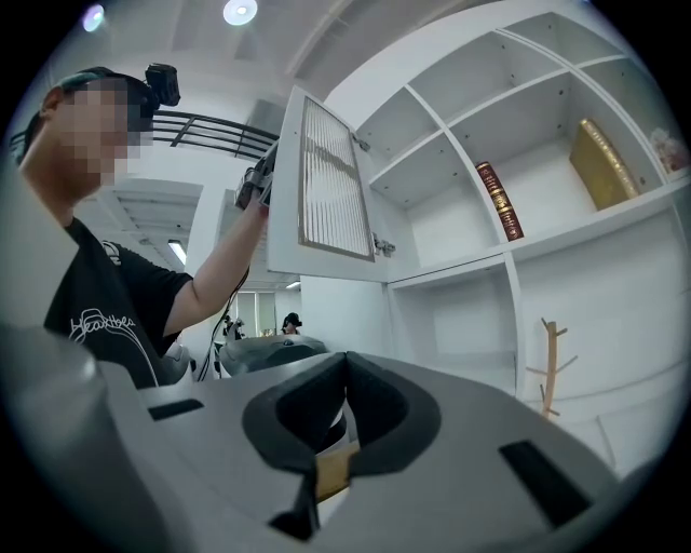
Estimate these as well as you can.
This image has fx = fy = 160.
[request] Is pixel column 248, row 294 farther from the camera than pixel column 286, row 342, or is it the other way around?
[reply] pixel column 248, row 294
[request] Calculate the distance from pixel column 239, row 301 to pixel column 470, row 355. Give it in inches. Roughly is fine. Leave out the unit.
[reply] 249
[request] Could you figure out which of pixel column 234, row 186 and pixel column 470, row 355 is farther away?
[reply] pixel column 234, row 186
